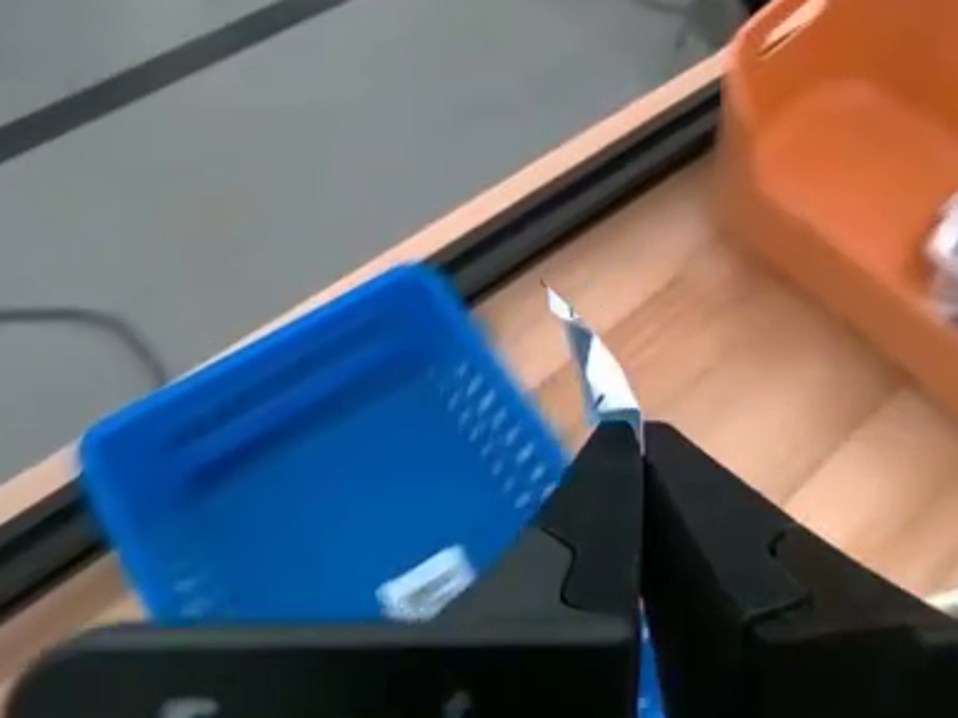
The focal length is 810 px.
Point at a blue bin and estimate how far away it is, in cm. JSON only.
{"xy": [351, 454], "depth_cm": 27.8}
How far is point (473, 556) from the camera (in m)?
0.27
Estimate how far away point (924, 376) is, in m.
0.30
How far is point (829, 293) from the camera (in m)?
0.31
